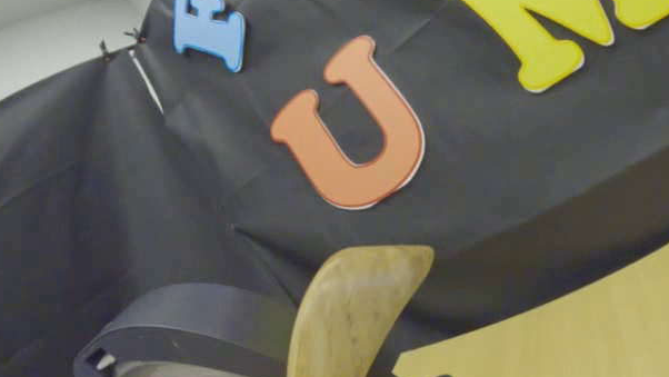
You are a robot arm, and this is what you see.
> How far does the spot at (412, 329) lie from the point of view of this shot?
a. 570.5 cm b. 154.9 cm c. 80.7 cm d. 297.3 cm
c. 80.7 cm
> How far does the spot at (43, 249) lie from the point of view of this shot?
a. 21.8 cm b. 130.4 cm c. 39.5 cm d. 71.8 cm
d. 71.8 cm
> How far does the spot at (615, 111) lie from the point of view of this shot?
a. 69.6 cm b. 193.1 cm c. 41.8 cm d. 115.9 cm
c. 41.8 cm
